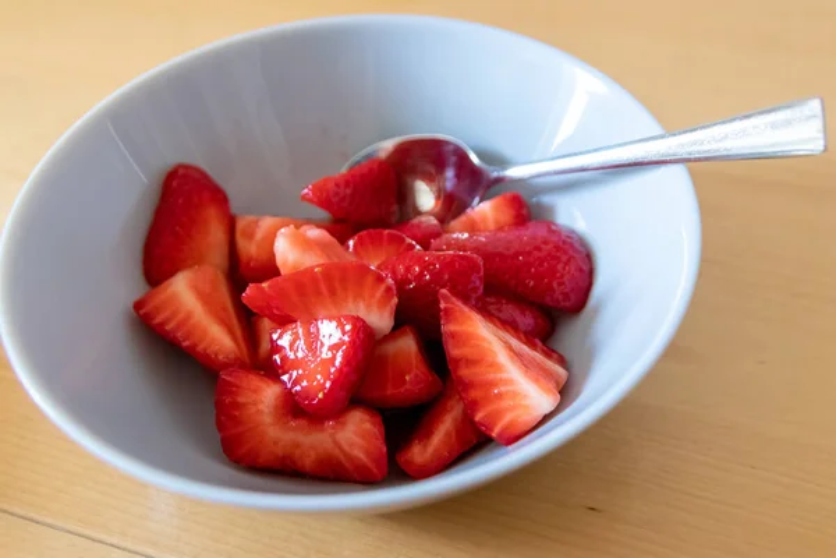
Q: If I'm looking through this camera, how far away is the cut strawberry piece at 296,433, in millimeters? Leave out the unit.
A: 262
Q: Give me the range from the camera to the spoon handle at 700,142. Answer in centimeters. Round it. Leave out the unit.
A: 27
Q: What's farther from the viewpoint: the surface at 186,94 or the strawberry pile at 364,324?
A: surface at 186,94
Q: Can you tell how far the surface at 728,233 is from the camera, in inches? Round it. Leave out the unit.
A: 13
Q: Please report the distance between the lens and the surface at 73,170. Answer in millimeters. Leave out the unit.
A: 290
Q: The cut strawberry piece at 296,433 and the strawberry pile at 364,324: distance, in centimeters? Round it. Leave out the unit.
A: 3
